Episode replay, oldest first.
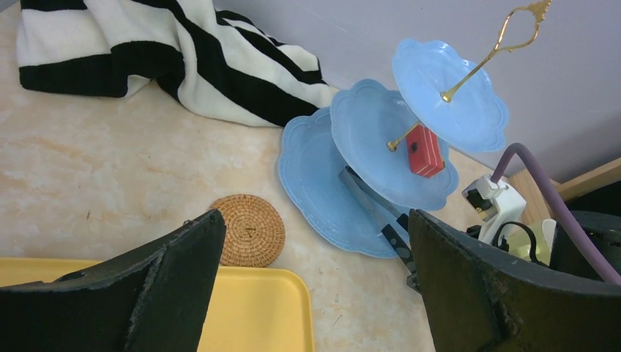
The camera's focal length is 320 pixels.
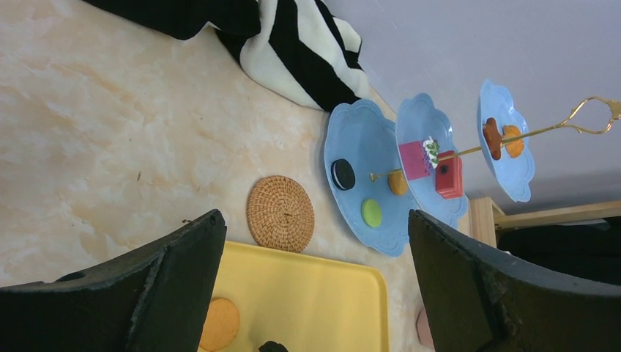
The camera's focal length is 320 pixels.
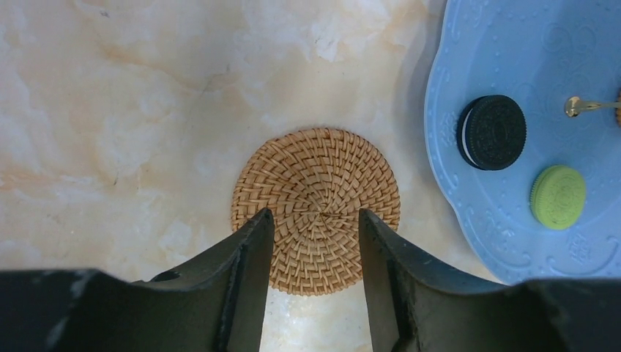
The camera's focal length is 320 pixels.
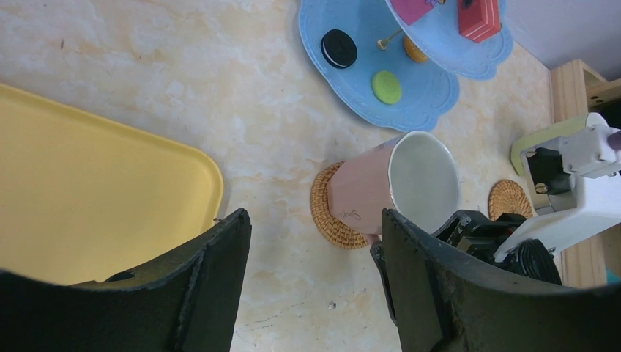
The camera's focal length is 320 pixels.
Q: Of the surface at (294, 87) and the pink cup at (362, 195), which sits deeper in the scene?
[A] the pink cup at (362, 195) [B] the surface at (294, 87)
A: [B] the surface at (294, 87)
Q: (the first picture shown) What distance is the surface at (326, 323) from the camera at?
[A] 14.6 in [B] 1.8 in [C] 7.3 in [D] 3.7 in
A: [A] 14.6 in
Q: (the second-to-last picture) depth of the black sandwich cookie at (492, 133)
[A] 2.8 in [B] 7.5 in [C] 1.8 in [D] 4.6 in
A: [B] 7.5 in
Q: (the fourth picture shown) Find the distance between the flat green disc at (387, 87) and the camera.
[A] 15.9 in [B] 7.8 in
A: [A] 15.9 in
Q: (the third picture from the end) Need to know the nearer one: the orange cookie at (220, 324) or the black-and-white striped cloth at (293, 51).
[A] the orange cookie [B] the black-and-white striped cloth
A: [A] the orange cookie
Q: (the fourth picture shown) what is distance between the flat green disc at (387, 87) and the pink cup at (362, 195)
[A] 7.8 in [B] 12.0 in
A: [A] 7.8 in
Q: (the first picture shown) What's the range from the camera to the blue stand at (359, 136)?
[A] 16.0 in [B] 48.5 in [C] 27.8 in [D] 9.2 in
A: [A] 16.0 in
